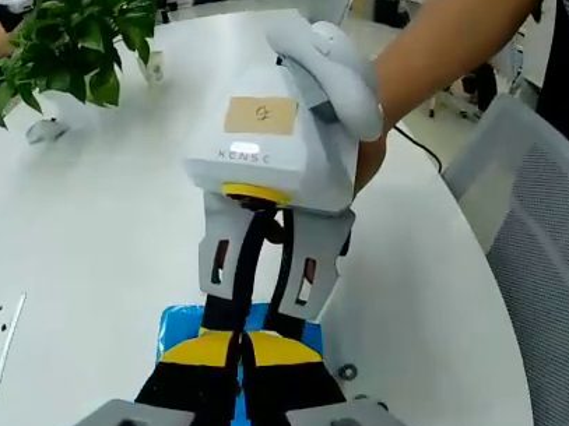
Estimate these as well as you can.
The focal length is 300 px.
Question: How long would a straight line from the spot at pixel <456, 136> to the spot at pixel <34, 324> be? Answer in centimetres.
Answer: That's roughly 234.3 centimetres.

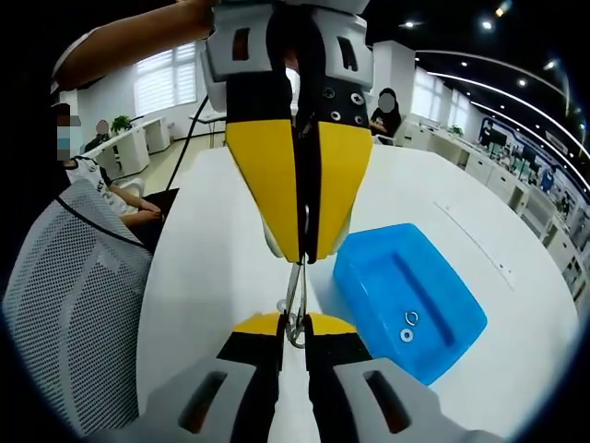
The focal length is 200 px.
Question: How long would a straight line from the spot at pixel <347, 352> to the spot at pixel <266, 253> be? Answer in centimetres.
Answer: That's roughly 19.2 centimetres.

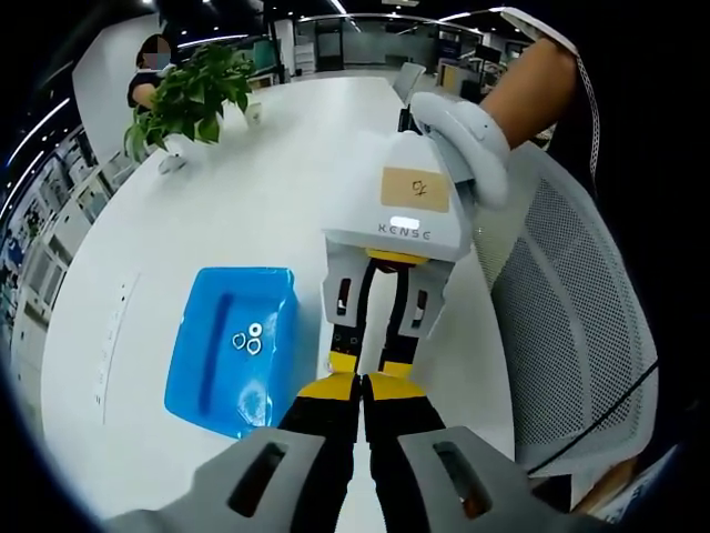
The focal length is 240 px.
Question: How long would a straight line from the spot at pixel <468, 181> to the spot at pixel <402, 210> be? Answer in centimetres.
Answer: That's roughly 3.9 centimetres.

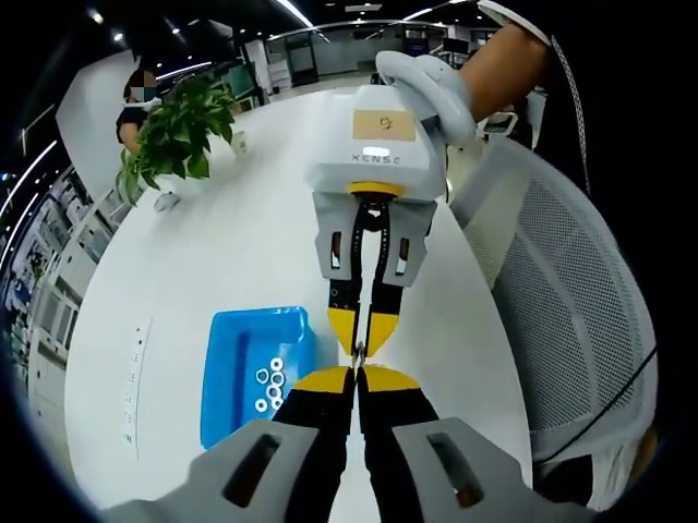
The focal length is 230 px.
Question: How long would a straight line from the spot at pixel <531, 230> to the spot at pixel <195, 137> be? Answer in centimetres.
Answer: That's roughly 65.9 centimetres.

